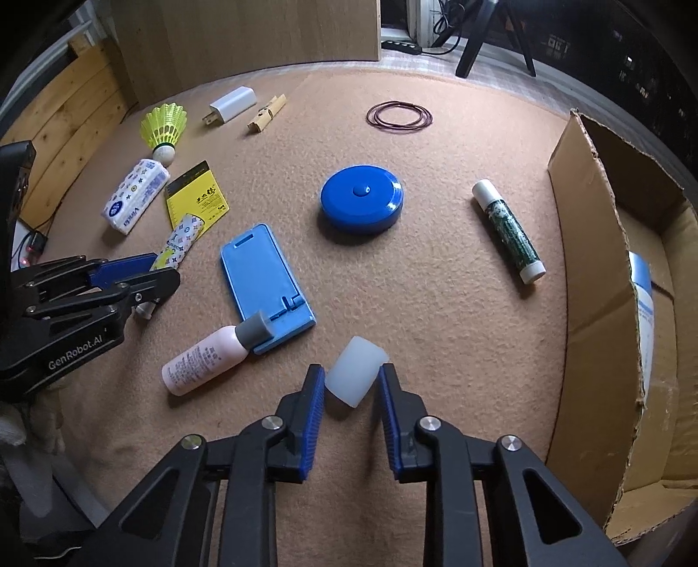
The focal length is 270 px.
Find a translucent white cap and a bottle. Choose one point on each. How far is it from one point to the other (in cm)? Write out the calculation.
Translucent white cap: at (352, 374), depth ≈ 11.5 cm
Bottle: at (226, 347), depth ≈ 12.2 cm
Gap in the image plane ≈ 6.3 cm
Depth gap = 12.2 - 11.5 = 0.7 cm
Distance = √(gap in the image plane² + depth gap²) = √(6.3² + 0.7²) = 6.3 cm
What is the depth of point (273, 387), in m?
0.132
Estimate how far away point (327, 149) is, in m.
0.187
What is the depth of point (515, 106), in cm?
19.8
